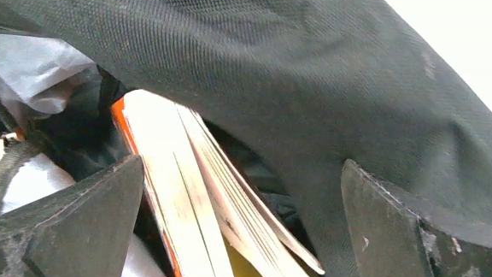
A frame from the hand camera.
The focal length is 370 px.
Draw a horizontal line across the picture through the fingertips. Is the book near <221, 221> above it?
no
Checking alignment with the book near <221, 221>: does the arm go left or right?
left
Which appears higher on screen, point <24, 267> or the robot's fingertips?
the robot's fingertips
